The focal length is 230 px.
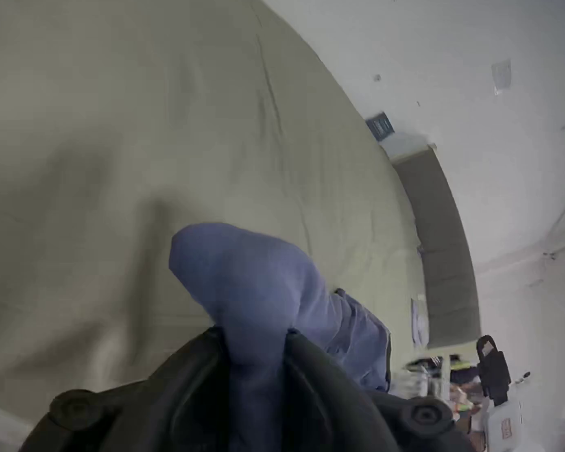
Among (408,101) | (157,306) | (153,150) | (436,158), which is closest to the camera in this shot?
(157,306)

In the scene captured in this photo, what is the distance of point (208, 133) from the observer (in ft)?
0.887

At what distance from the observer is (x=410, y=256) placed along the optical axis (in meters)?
0.922

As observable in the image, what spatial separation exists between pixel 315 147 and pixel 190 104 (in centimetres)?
31.6

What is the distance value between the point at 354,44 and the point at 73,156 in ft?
3.810

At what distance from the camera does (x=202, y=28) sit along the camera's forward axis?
1.142ft

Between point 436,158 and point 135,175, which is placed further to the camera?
point 436,158

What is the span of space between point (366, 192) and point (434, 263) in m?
0.705

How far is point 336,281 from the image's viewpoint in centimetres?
40.4

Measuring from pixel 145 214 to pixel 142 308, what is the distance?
84 millimetres

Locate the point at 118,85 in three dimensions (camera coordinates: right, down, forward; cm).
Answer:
(-18.1, -16.2, 18.4)

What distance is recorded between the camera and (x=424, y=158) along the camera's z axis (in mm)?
1349

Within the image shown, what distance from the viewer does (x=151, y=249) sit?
0.583 ft

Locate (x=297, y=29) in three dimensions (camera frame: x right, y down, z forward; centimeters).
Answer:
(9.5, -86.2, 78.0)

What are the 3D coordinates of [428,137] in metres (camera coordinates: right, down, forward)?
(0.948, -0.556, 1.237)

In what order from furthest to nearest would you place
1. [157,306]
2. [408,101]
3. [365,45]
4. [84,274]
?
[408,101], [365,45], [157,306], [84,274]

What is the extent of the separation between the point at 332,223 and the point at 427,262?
3.072 feet

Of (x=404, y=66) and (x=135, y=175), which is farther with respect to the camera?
(x=404, y=66)

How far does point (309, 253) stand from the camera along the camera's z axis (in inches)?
13.94

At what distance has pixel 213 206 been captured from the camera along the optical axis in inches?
9.57

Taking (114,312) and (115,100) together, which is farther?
(115,100)

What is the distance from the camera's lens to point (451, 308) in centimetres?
89.7

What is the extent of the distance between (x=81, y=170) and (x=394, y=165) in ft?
5.515
